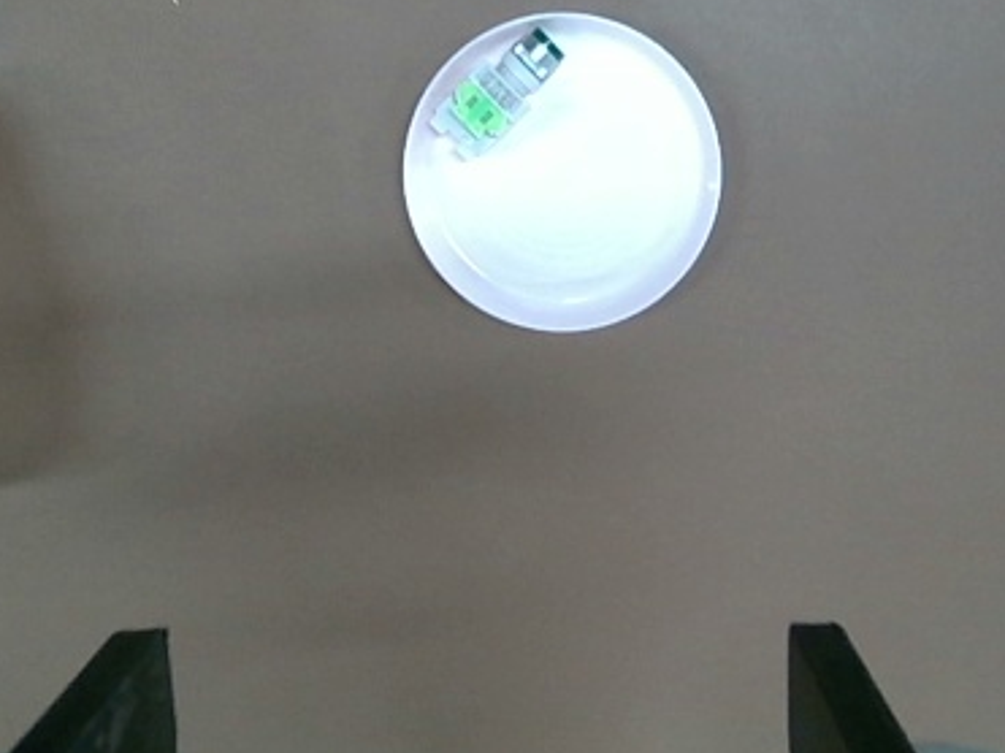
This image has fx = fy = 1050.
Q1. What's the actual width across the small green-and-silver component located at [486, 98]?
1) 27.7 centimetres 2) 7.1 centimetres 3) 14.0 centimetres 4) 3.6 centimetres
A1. 4

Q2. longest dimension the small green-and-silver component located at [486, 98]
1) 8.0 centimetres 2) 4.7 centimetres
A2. 1

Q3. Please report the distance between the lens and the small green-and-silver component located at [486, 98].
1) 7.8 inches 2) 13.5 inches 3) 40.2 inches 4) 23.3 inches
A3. 4

